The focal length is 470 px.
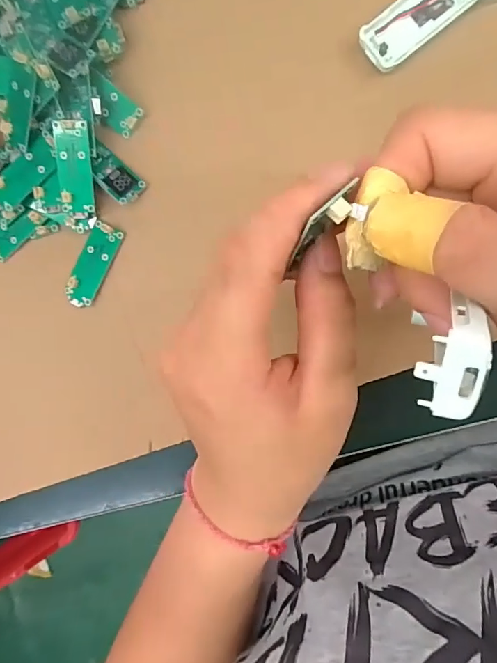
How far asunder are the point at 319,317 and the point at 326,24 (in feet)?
0.618

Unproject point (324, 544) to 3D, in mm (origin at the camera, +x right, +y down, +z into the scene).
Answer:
(38, 107, 234)

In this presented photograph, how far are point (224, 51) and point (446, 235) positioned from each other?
0.665 ft

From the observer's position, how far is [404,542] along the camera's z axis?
0.733 ft

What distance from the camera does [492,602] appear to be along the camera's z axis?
7.10 inches

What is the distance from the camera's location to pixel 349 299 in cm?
15.0

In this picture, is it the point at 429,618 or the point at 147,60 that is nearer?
the point at 429,618

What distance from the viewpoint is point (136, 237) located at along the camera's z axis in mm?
272

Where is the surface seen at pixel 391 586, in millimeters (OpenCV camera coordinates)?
(62, 110, 202)

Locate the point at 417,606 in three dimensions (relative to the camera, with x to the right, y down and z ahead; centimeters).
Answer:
(6.8, 11.2, 18.9)

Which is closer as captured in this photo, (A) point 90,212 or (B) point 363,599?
(B) point 363,599

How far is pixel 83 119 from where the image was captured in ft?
0.835

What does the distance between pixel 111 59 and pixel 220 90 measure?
0.063m

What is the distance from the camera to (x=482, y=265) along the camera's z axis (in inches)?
4.34

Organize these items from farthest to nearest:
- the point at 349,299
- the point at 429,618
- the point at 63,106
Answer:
1. the point at 63,106
2. the point at 429,618
3. the point at 349,299

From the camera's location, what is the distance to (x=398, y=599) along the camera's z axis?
0.195m

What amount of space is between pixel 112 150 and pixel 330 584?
0.829ft

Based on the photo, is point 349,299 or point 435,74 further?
point 435,74

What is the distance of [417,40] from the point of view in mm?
235

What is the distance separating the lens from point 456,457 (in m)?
0.294

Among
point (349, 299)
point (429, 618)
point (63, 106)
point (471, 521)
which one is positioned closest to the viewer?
point (349, 299)

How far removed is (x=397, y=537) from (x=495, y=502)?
0.170 feet

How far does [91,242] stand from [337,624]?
22.9 centimetres
